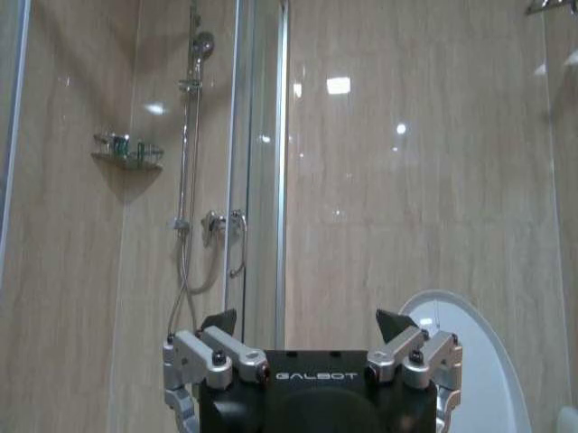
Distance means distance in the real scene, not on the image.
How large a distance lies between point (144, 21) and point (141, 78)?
0.847ft

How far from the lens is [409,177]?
4.073 feet

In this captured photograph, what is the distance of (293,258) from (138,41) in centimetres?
125.8

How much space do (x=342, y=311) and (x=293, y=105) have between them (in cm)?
74.5

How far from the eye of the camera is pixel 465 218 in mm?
1177

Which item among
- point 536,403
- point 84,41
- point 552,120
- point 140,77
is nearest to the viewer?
point 536,403

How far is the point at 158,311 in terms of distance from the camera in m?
1.402

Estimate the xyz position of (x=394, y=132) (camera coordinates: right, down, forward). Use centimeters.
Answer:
(45.0, -29.1, 127.6)

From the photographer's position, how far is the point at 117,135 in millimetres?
1380

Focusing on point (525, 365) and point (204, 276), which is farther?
point (204, 276)

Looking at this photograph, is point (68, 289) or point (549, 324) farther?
point (68, 289)

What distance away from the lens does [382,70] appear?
1.316 metres

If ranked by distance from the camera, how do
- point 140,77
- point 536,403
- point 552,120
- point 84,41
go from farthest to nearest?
point 140,77 > point 84,41 > point 552,120 > point 536,403

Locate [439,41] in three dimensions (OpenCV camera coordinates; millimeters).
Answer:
(649, -591, 1275)

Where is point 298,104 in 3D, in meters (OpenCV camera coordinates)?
(0.035, -0.414, 1.383)

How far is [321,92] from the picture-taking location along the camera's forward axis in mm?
1366

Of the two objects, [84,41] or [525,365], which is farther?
[84,41]

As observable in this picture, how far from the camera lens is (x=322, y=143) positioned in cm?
133.7

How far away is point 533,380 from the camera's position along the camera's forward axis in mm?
1063

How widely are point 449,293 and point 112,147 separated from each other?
147.2 cm

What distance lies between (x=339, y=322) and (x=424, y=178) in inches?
22.77

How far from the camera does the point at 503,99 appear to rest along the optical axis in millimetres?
1194

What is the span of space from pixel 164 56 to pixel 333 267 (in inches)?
48.02
